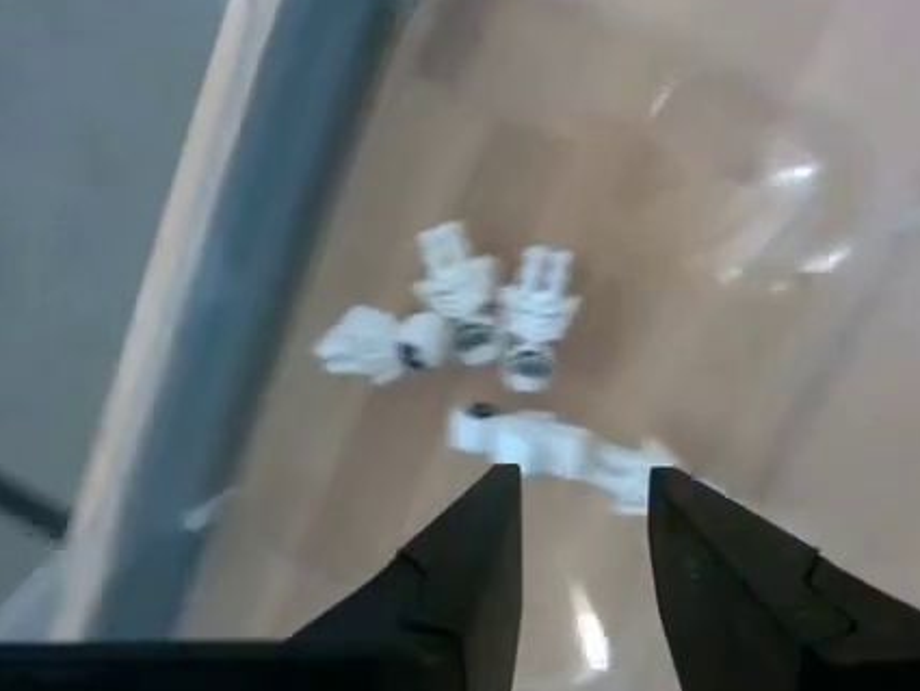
fingertips—the white skeleton @ (472, 323) distance?
I'd put it at 7.2 centimeters.
